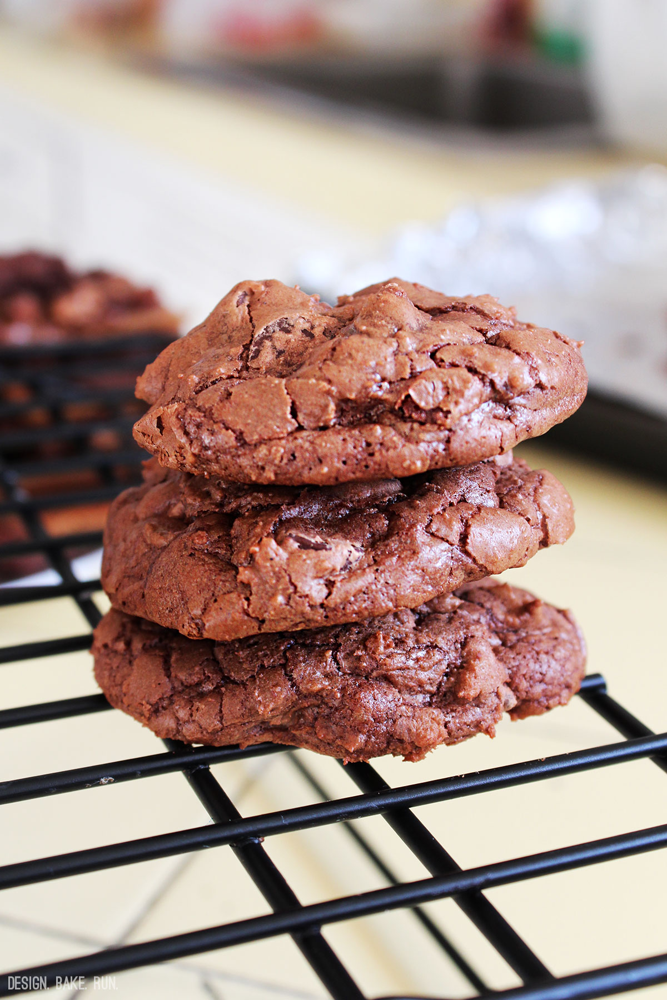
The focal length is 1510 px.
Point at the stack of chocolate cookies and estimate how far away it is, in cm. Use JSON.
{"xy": [341, 524], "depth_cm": 24.3}
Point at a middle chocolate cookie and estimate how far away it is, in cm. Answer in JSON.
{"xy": [318, 545], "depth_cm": 23.4}
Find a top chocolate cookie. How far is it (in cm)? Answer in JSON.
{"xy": [354, 387], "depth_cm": 22.8}
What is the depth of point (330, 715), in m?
0.248
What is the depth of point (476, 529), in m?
0.239
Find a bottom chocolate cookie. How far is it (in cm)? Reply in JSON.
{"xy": [349, 675], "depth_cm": 24.9}
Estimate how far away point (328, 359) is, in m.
0.232
